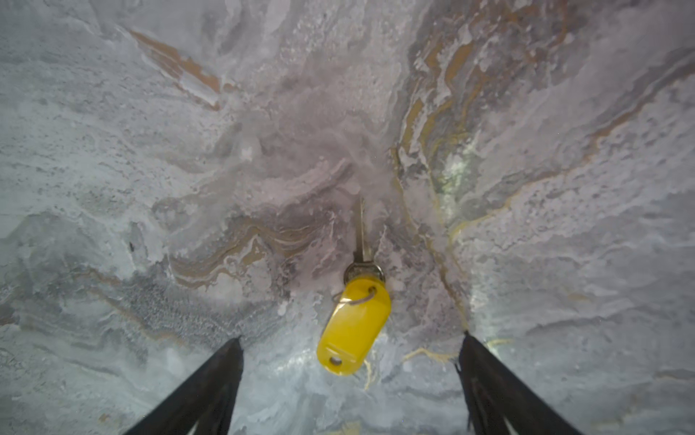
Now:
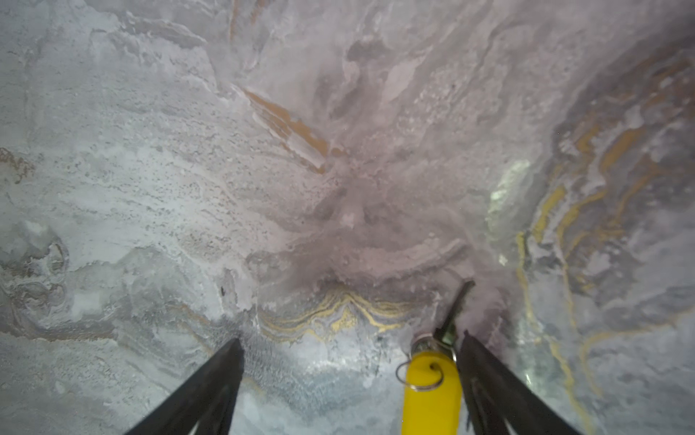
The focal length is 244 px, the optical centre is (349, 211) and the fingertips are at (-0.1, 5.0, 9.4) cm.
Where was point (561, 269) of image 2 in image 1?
[426, 173]
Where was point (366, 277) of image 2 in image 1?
[269, 207]
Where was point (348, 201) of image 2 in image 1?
[244, 135]
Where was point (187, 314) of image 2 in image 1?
[96, 278]
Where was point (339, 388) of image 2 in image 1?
[256, 322]
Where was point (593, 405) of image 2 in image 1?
[461, 287]
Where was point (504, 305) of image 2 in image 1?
[386, 213]
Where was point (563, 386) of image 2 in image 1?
[438, 276]
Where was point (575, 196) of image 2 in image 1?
[430, 107]
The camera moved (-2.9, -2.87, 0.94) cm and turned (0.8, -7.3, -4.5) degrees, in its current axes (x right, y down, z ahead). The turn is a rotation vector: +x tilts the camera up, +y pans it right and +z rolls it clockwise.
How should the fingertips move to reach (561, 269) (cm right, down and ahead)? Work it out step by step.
In image 1: (426, 173)
Lens distortion: small
With the camera's turn undone = (426, 173) rotated by (-0.8, 7.3, 4.5) degrees = (464, 182)
Shift in x = 464 - 561 = -97 px
Pixels from centre = 464 - 349 = 115 px
Depth = (focal length * move right - pixels from centre * move ahead) / shift = (244 * (-2.9) - 115 * 0.94) / (-97) = (-707.6 - 108.1) / (-97) = -815.7 / (-97) = 8.4 cm
Right of the camera: about 7.3 cm
Down from the camera: about 1.8 cm
From the fingertips = (right, down, depth) - fingertips = (7.3, 1.8, 8.4) - (-0.1, 5.0, 9.4) = (7.4, -3.2, -1.0) cm
Between the fingers? no
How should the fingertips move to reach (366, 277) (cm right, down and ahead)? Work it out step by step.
In image 1: (269, 207)
Lens distortion: small
With the camera's turn undone = (269, 207) rotated by (-0.8, 7.3, 4.5) degrees = (303, 206)
Shift in y = 206 - 277 = -71 px
Pixels from centre = 206 - 211 = -5 px
Depth = (focal length * move down - pixels from centre * move ahead) / shift = (244 * (-2.87) - (-5) * 0.94) / (-71) = (-700.28 - (-4.7)) / (-71) = -695.58 / (-71) = 9.8 cm
Right of the camera: about 0.7 cm
Down from the camera: about 2.4 cm
From the fingertips = (right, down, depth) - fingertips = (0.7, 2.4, 9.8) - (-0.1, 5.0, 9.4) = (0.8, -2.6, 0.4) cm
Between the fingers? no
